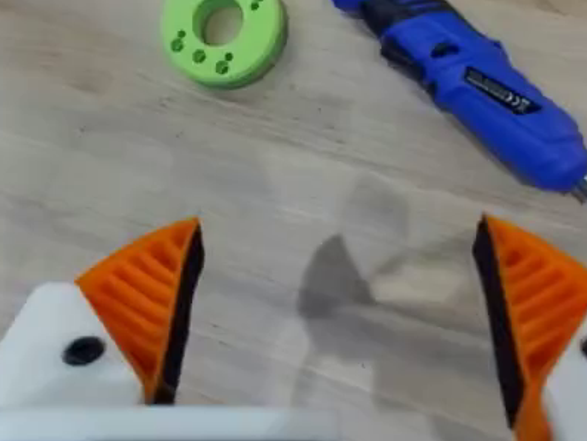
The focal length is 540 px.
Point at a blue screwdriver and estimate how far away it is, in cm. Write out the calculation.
Pixel: (442, 52)
Opposite edges: (453, 113), (506, 54)
Apparent size = √((506 - 453)² + (113 - 54)²) = 79 px
True size ≈ 4.9 cm
Depth = focal length × true size / apparent size = 540 × 4.9 / 79 = 33.5 cm
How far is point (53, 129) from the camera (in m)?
0.420
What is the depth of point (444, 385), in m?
0.361
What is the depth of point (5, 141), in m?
0.426
